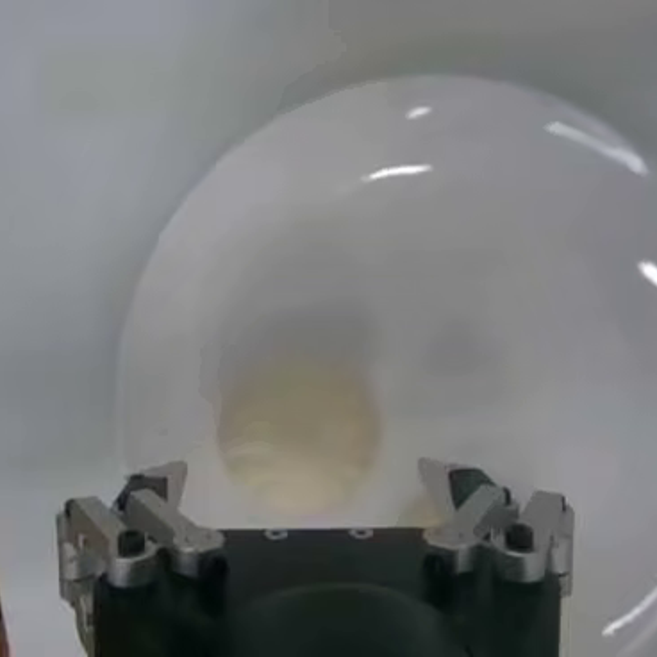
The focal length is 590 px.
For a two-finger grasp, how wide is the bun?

0.080 metres.

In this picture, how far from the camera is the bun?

0.309 metres.

